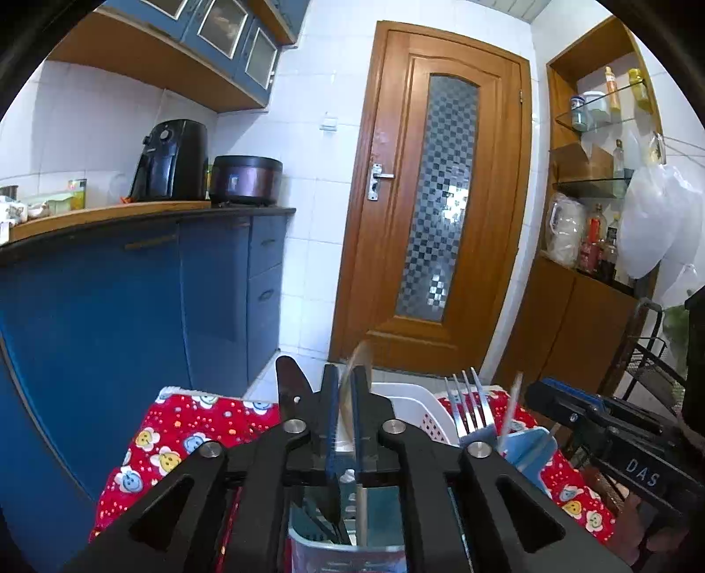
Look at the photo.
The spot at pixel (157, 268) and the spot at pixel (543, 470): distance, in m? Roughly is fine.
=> 0.78 m.
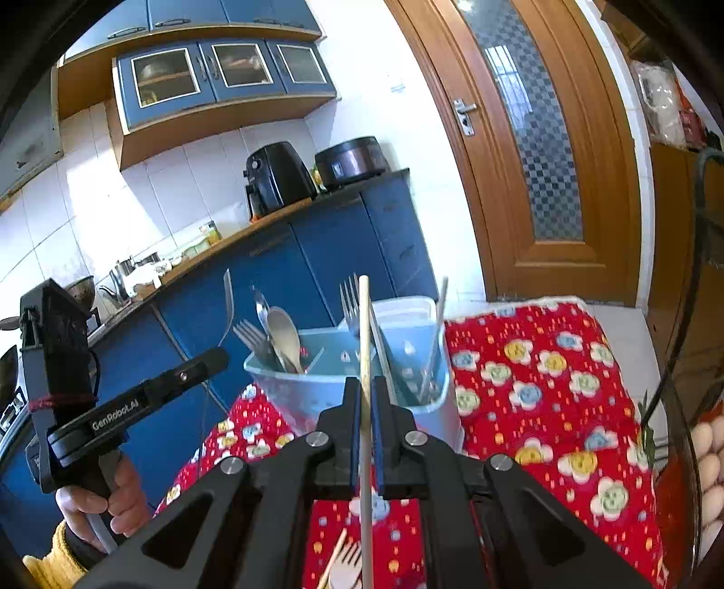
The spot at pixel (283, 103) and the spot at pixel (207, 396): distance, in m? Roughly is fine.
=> 1.28 m.
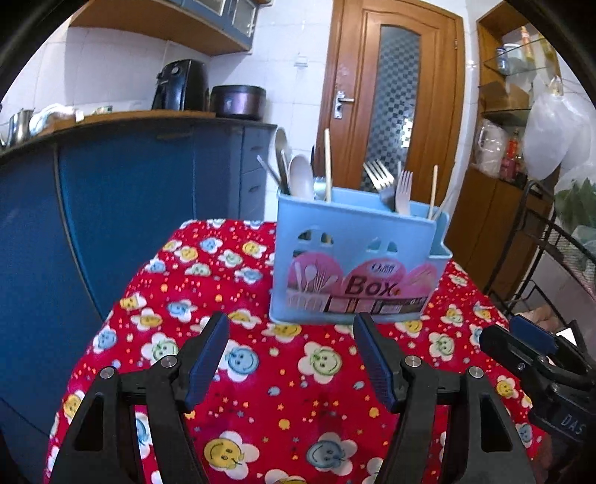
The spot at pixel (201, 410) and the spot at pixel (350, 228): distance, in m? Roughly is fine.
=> 0.19 m.
